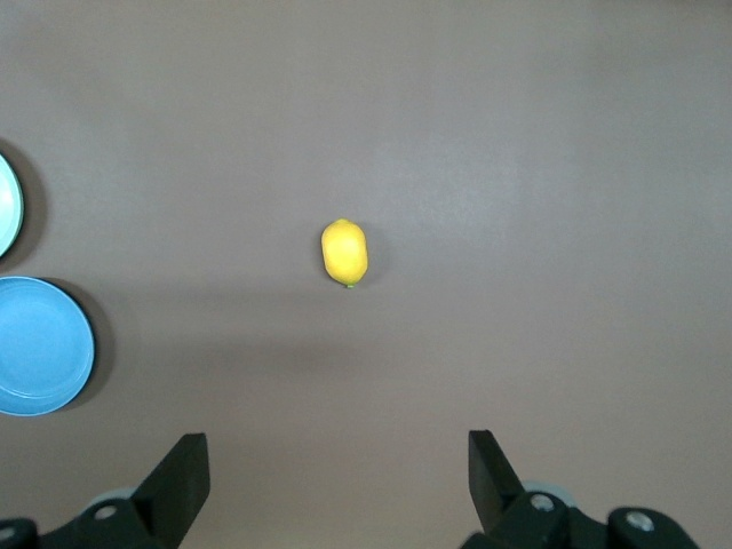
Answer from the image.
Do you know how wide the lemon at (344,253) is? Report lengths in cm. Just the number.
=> 5.9
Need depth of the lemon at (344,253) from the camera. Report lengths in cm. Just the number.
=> 56.1
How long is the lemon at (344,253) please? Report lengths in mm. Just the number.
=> 92
